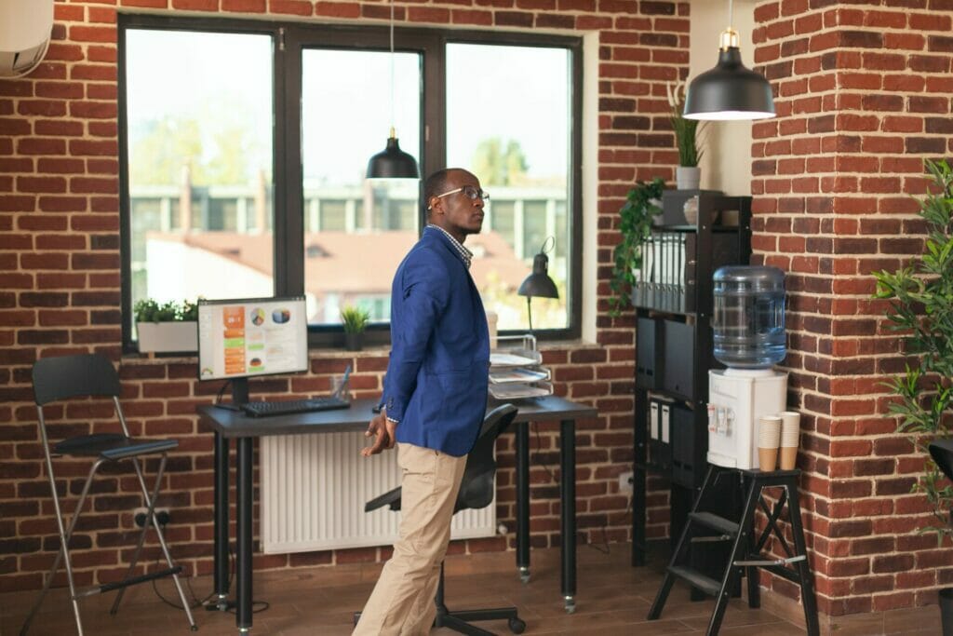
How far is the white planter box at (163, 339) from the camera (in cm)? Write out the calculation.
Edge pixels: (137, 338), (198, 337)
True size ≈ 26.4 cm
Size in the image = √((198 - 137)² + (338 - 337)²) = 61 px
Focal length ≈ 1200 px
Distance from the camera = focal length × true size / size in the image = 1200 × 26.4 / 61 = 519.3 cm
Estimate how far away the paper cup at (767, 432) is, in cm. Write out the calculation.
Edge pixels: (769, 415), (769, 448)
True size ≈ 12.9 cm
Size in the image = 448 - 415 = 33 px
Distance from the camera = focal length × true size / size in the image = 1200 × 12.9 / 33 = 469.1 cm
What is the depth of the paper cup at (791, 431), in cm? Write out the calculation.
Edge pixels: (790, 411), (789, 447)
True size ≈ 13.9 cm
Size in the image = √((790 - 789)² + (447 - 411)²) = 36 px
Distance from the camera = focal length × true size / size in the image = 1200 × 13.9 / 36 = 463.3 cm
